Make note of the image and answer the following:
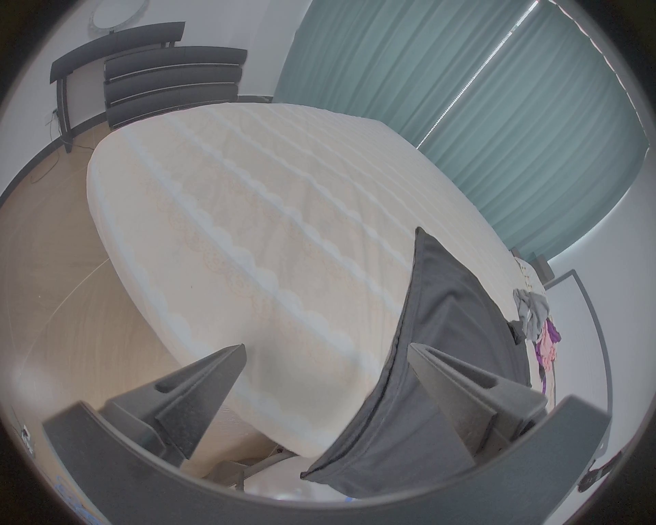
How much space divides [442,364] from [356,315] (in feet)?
0.345

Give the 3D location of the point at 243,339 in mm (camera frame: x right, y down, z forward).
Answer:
(-61, 56, 116)

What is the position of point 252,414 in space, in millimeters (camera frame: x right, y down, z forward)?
(-54, 111, 98)

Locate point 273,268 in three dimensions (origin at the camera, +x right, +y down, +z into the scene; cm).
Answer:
(-4.7, 0.5, 15.2)

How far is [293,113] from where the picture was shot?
382mm

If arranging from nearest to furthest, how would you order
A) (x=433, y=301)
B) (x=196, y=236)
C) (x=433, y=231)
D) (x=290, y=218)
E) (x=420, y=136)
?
(x=196, y=236) < (x=290, y=218) < (x=433, y=301) < (x=433, y=231) < (x=420, y=136)

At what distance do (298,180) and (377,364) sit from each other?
23.9 centimetres

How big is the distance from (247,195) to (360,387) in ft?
0.720

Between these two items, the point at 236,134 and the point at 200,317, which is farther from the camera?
the point at 236,134

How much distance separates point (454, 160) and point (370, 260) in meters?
1.596

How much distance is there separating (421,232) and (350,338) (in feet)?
0.793

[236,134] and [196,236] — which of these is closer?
[196,236]

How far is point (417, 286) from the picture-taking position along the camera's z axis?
0.218 m

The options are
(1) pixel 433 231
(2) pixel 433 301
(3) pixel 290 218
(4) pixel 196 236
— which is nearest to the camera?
(4) pixel 196 236

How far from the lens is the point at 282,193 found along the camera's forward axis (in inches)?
8.00

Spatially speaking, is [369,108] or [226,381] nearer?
[226,381]

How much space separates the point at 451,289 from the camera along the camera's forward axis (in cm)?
24.6

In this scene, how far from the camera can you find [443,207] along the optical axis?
0.482m

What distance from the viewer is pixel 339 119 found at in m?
0.538

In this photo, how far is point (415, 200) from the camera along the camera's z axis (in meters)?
0.387

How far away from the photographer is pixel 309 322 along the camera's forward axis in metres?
0.143

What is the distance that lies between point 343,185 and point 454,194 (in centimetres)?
81.2

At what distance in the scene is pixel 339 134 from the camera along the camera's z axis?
16.53 inches
